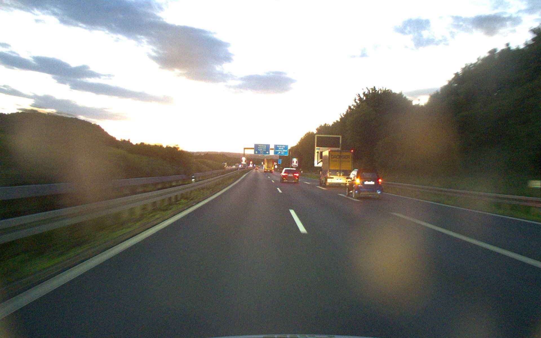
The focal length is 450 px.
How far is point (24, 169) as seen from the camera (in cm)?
767

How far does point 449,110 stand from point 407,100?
39.1 metres

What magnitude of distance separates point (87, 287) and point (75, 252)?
2347 millimetres

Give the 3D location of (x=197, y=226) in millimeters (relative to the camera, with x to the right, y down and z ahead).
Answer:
(-2082, 1521, 12155)

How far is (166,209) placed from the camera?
54.4 ft

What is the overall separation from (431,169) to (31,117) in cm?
3272

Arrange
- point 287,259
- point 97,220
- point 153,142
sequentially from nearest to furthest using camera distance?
point 287,259 < point 97,220 < point 153,142

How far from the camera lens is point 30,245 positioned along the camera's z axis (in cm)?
870

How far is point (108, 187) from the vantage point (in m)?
10.9

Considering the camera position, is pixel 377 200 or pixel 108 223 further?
pixel 377 200

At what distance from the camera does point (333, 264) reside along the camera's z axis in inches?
291

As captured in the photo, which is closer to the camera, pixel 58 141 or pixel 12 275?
pixel 12 275

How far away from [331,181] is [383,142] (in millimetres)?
20064

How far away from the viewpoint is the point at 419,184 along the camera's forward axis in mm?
29291

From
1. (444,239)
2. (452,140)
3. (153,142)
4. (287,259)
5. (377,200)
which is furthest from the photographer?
(452,140)

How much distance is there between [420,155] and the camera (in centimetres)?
4017

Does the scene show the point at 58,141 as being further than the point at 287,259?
Yes

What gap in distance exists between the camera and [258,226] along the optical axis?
481 inches

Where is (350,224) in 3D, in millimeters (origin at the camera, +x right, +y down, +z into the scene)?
(2136, 1577, 12843)

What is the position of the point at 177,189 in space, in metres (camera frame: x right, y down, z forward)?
(-3.86, 0.89, 18.09)

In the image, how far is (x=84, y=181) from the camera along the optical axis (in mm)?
9419

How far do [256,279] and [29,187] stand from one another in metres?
4.05

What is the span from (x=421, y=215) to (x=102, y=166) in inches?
407
